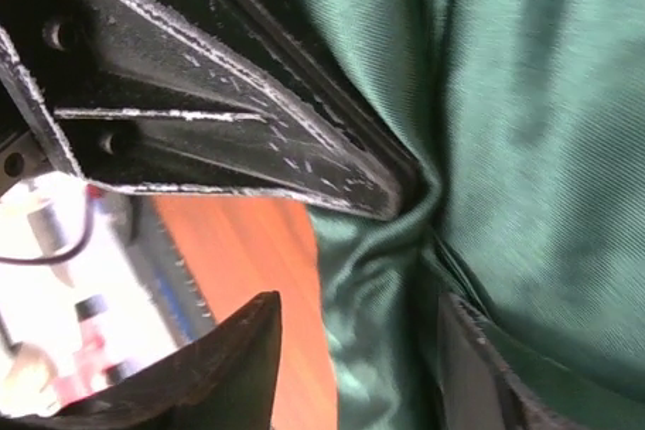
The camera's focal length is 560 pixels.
The side of the gripper that the green cloth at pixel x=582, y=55 is on is the right.
Along the tool axis, the green cloth sits beyond the tool tip by 6 mm.
